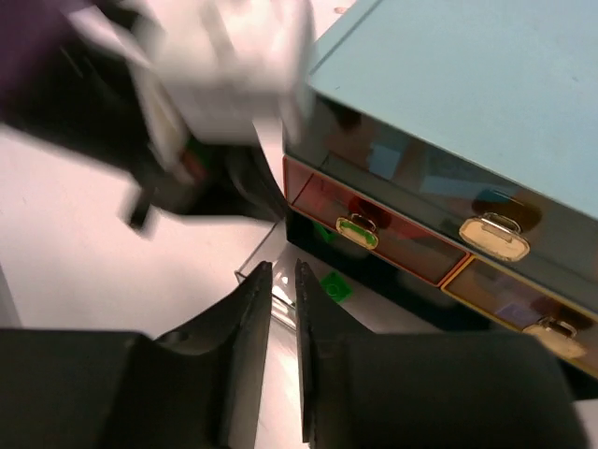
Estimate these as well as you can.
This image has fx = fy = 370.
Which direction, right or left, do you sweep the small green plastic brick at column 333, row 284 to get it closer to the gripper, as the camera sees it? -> left
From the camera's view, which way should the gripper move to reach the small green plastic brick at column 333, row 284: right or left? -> right
